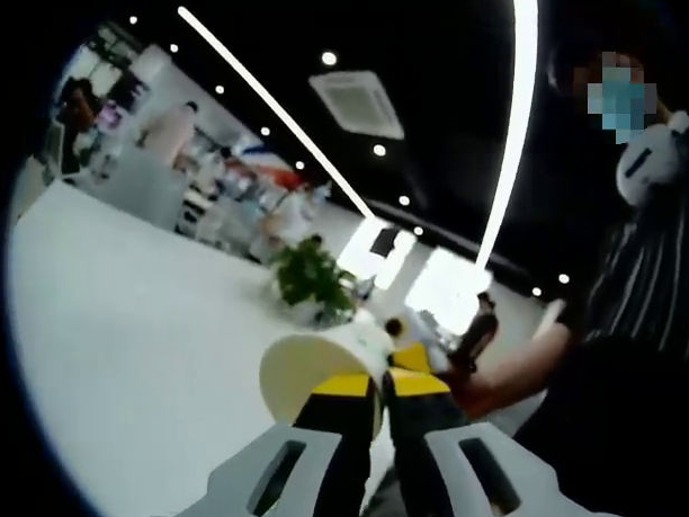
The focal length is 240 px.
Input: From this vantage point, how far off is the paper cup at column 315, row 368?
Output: Roughly 102 mm
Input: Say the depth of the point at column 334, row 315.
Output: Roughly 895 mm
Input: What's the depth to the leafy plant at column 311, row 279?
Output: Roughly 838 mm
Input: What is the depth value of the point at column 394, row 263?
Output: Roughly 5700 mm
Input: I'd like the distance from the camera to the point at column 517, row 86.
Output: Roughly 980 mm
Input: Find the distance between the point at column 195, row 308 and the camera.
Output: Roughly 527 mm
